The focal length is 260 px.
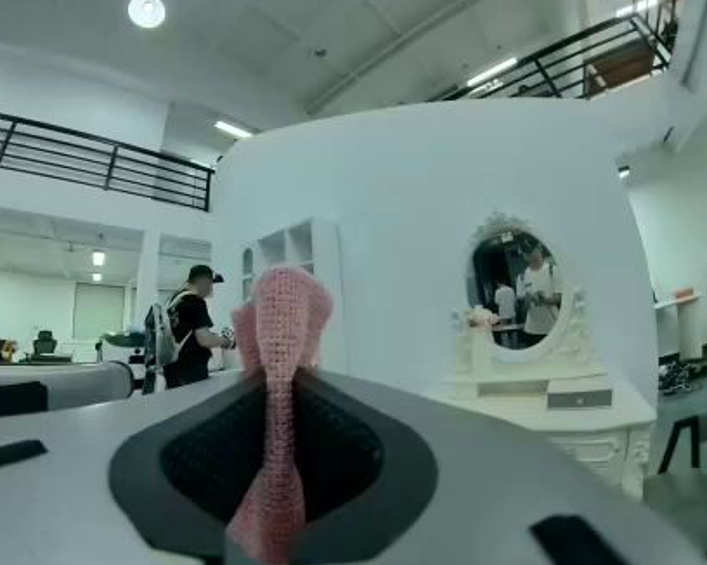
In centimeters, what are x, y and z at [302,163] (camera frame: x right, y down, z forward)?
(-45.3, -112.7, 229.0)

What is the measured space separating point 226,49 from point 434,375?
242.02 inches

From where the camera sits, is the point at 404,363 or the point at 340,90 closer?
the point at 404,363

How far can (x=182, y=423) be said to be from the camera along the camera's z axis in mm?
57

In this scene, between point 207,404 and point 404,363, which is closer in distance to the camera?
point 207,404

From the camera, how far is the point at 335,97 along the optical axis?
529.1cm

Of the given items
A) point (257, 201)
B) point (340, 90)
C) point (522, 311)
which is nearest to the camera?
point (522, 311)

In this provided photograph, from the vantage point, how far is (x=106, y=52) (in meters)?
1.930

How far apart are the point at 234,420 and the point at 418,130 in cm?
192.2

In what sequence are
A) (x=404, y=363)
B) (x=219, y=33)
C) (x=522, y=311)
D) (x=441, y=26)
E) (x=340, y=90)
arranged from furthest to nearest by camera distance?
(x=340, y=90) > (x=441, y=26) > (x=219, y=33) > (x=404, y=363) > (x=522, y=311)

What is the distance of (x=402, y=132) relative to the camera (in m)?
1.683

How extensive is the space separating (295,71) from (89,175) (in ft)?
15.297

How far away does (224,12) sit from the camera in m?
2.758

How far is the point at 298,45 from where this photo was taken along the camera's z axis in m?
3.912

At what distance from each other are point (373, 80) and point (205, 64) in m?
3.651

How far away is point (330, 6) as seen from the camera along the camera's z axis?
3.203 m

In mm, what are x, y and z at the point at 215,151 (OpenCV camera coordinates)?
(-2679, -2622, 4314)

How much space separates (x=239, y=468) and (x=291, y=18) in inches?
231.03

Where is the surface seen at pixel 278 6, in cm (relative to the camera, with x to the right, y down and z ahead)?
(-99.4, -480.2, 295.6)

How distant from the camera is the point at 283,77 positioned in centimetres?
457.0

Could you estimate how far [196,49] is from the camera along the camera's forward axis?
3.230m

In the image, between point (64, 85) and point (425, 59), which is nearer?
point (64, 85)

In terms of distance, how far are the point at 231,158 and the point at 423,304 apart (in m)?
3.330
